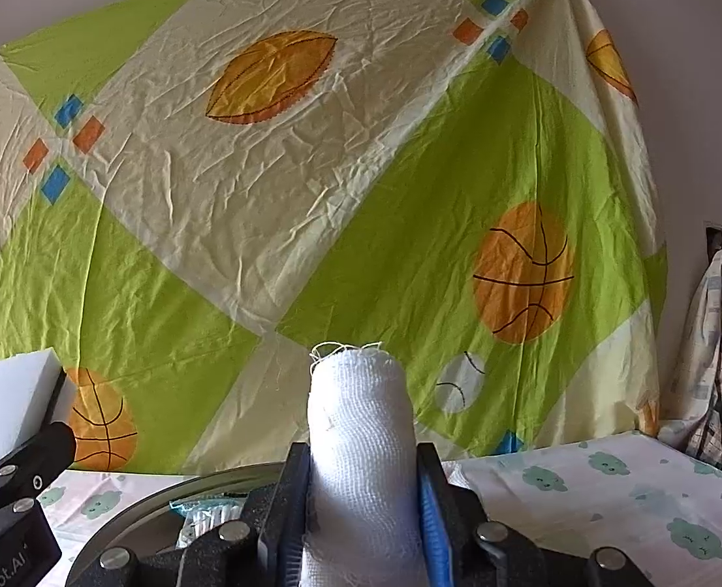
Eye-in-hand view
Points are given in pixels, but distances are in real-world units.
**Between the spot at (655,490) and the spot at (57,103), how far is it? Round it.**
0.83 m

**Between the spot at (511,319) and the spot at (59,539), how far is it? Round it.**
0.55 m

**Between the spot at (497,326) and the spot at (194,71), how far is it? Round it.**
0.46 m

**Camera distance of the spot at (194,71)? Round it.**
0.39 m

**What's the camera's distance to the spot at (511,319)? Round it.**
0.44 m

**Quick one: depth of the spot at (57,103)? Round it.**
0.37 m

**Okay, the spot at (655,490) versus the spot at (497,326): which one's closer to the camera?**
the spot at (655,490)

